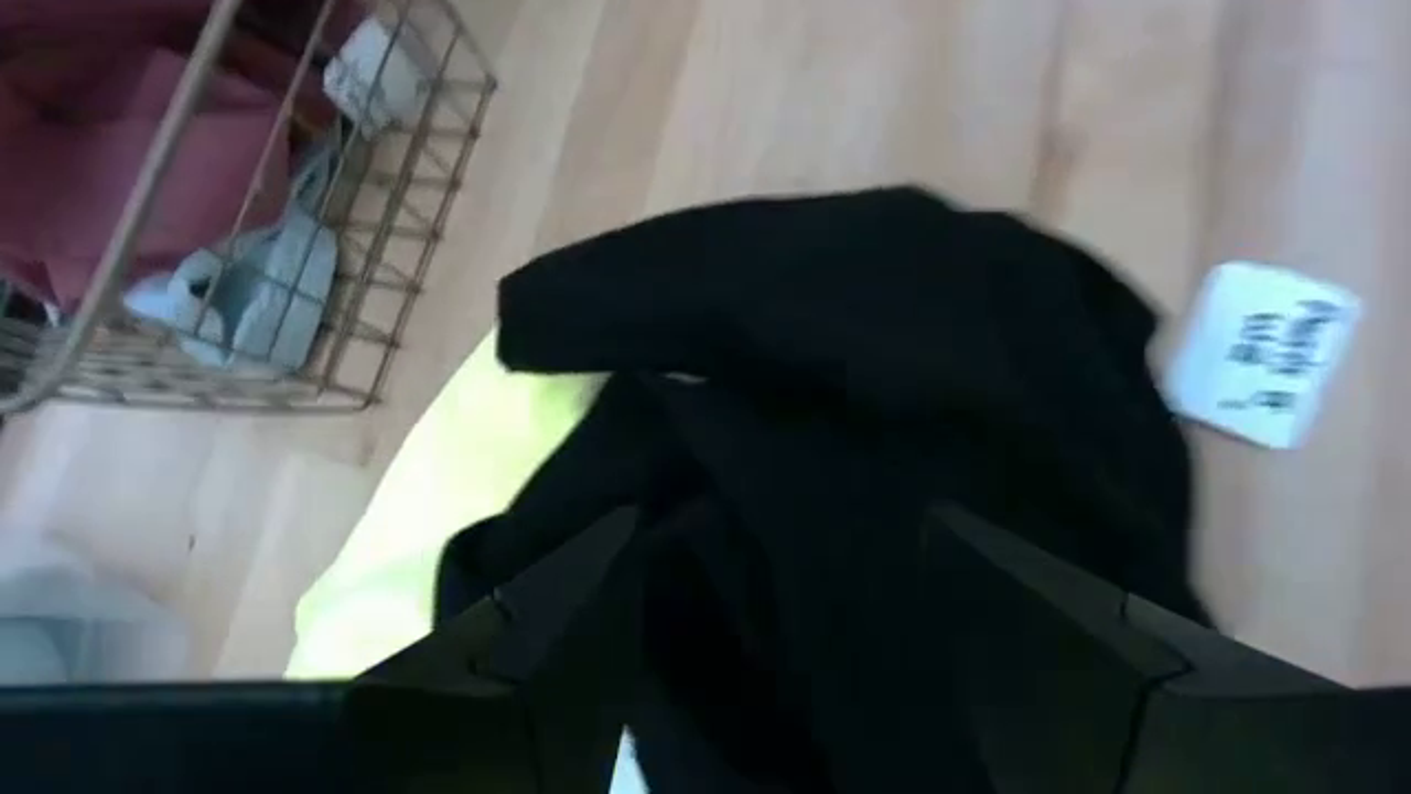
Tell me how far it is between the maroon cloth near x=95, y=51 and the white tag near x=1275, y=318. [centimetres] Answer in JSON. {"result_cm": 40.7}
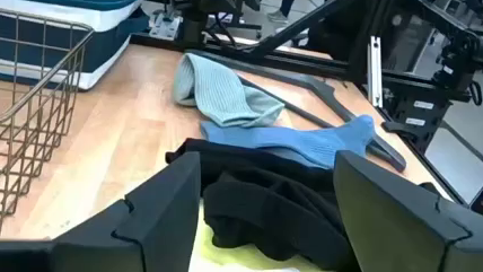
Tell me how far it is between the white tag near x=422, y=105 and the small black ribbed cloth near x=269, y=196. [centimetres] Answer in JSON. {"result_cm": 72.9}
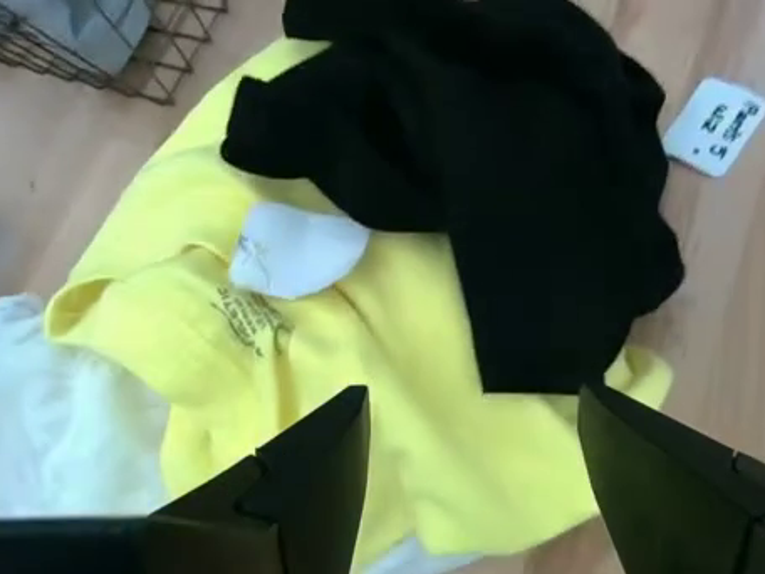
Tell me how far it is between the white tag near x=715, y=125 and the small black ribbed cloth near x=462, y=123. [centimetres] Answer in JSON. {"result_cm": 16.4}
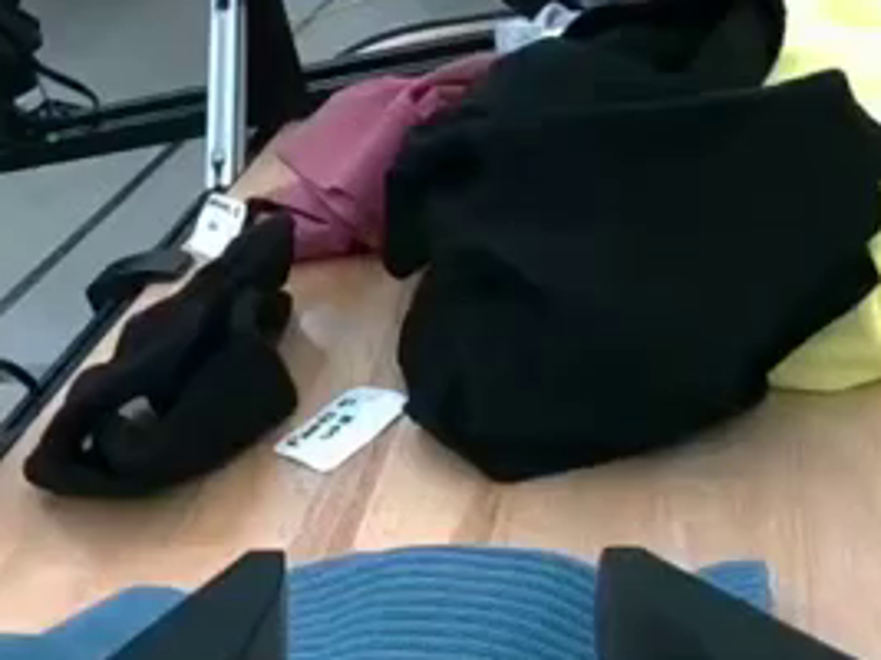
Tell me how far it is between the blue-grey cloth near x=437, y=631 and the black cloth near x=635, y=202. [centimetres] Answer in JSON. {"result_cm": 15.7}
